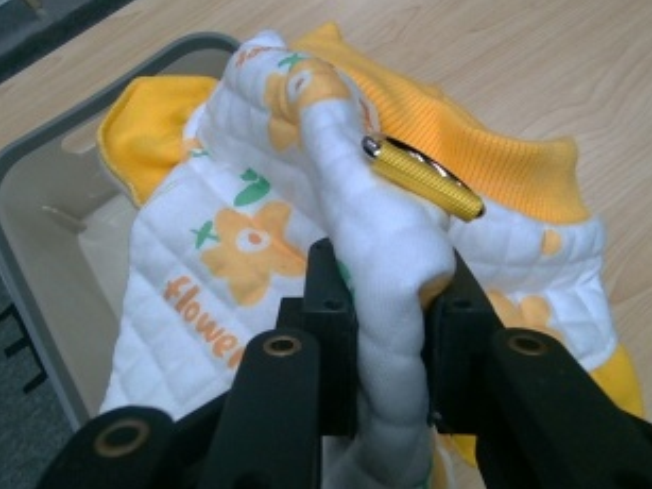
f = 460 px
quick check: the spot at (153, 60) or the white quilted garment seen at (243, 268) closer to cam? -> the white quilted garment seen at (243, 268)
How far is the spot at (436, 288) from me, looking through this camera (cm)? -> 7.8 cm
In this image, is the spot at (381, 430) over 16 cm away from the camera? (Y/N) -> N
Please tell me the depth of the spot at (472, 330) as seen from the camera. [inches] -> 3.0 in
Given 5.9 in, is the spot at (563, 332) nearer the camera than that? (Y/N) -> Y
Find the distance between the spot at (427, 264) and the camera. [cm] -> 7.6 cm
